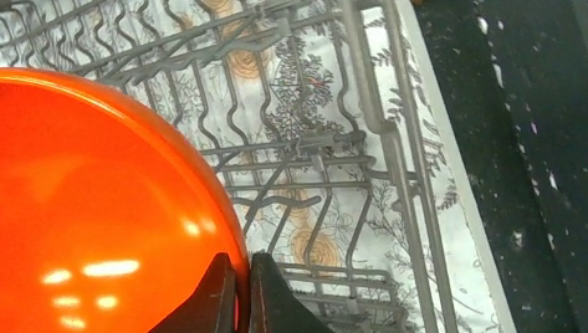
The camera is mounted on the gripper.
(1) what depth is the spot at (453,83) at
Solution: 28cm
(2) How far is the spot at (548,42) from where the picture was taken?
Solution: 25cm
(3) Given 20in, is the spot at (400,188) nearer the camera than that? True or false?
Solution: true
